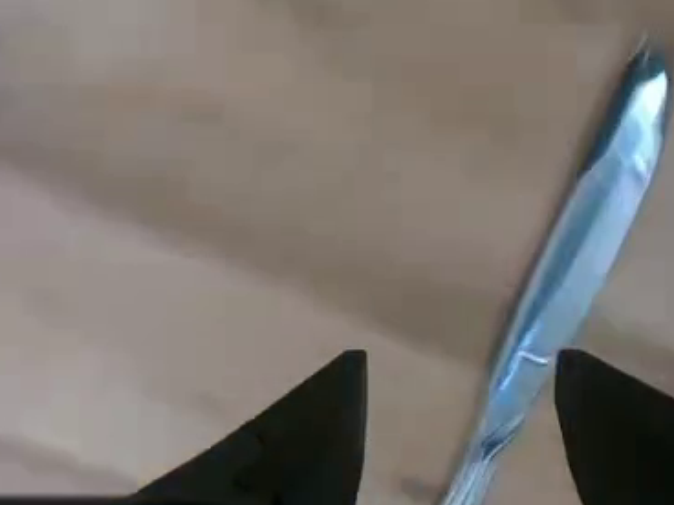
[INFO] gap fingertips the knife at (566, 284): 7 centimeters
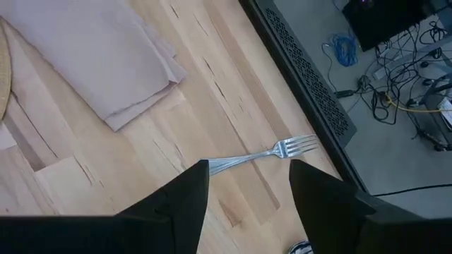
[INFO] gap fingertips the fork at (263, 155): 23 centimeters
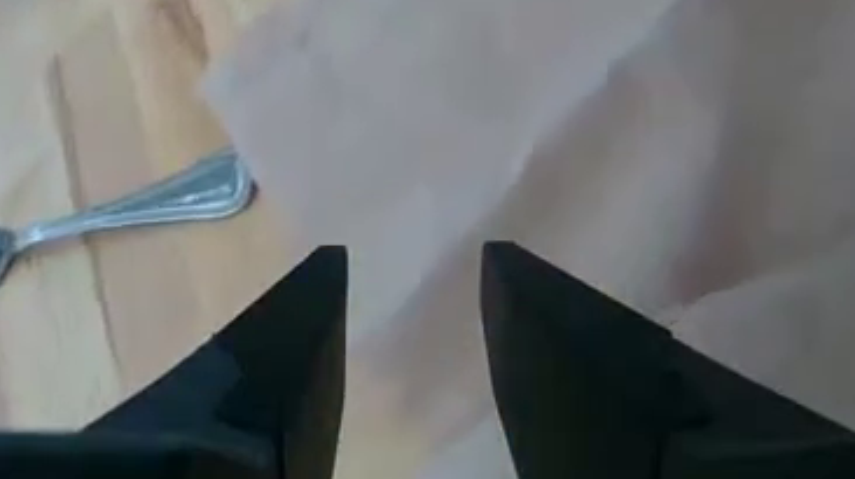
[INFO] gap fingertips the fork at (36, 234): 22 centimeters
